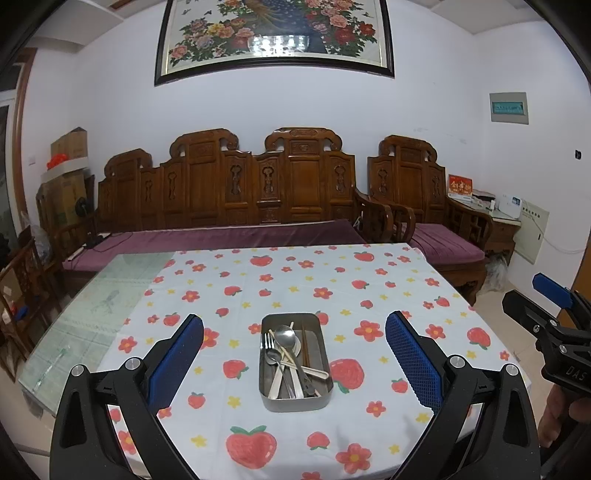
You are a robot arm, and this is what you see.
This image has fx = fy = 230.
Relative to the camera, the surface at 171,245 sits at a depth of 4.0 ft.
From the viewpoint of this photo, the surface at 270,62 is 3.9 ft away.
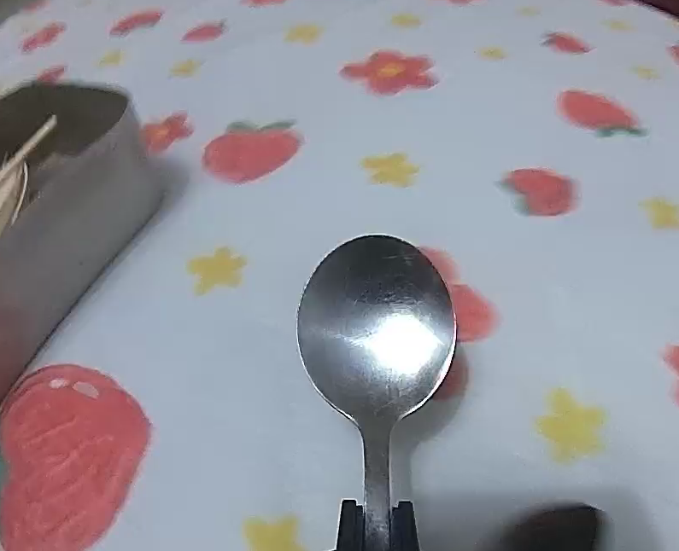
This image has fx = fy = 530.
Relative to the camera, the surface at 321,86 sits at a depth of 1.0 ft.
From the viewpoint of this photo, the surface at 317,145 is 0.9 ft away.
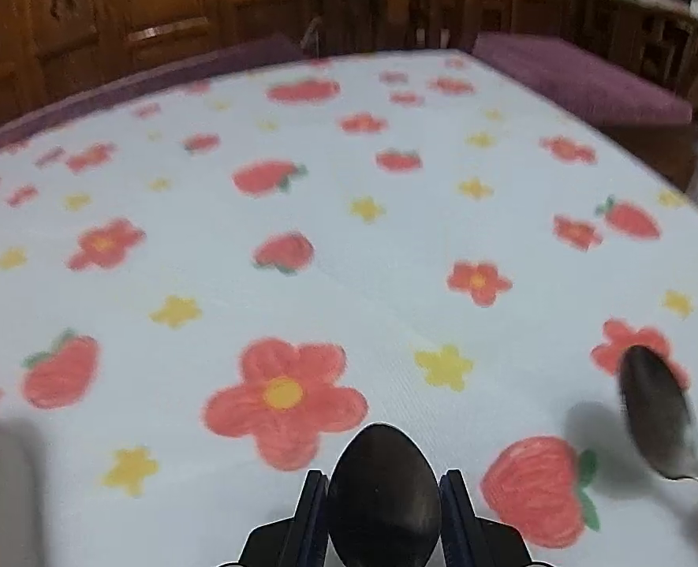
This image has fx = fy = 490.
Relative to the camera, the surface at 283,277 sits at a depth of 0.9 ft.
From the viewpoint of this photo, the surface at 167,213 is 1.1 ft away.
